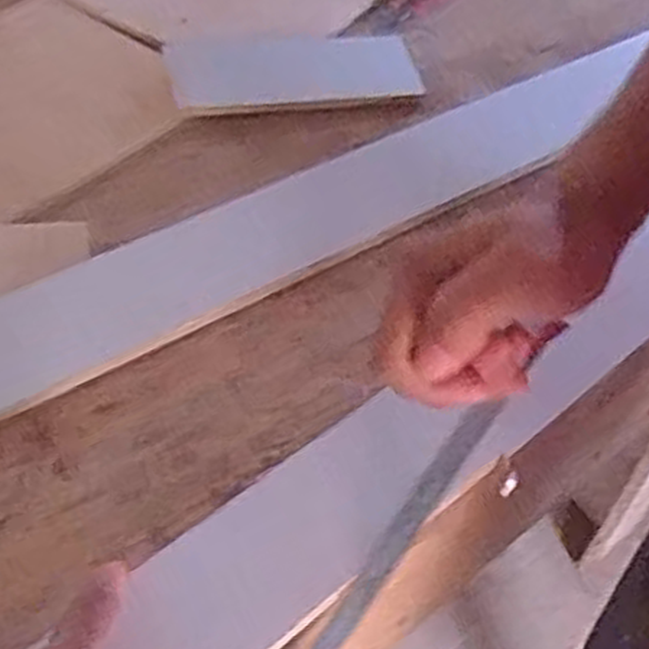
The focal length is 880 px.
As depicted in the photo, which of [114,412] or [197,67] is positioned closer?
[114,412]

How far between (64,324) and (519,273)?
1.215 feet

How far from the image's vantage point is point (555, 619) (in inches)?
49.02

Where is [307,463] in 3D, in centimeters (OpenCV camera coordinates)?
(-1.0, 7.9, 50.4)

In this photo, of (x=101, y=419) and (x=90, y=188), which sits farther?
(x=90, y=188)

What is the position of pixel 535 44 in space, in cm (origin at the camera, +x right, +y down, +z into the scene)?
(20.1, -26.7, 82.2)

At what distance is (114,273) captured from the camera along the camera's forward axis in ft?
1.997

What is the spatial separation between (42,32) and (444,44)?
1.177 ft

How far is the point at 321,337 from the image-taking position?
0.587m

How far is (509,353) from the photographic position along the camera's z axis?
1.244 ft

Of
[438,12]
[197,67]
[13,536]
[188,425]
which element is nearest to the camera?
[13,536]

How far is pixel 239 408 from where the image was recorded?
55.4 centimetres

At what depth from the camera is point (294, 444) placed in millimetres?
535

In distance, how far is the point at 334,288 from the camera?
1.998 feet

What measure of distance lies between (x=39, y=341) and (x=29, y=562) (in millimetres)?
176

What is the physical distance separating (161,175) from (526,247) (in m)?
0.400

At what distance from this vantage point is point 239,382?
56.6cm

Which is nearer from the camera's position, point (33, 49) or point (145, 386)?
point (145, 386)

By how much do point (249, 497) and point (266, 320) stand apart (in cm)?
14.3

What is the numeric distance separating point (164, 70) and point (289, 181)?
0.605ft

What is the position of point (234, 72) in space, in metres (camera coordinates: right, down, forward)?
(-0.077, -0.215, 0.750)

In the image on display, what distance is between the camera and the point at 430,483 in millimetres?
470

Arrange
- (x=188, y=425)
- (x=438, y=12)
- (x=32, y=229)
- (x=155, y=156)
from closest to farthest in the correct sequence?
(x=188, y=425), (x=32, y=229), (x=155, y=156), (x=438, y=12)
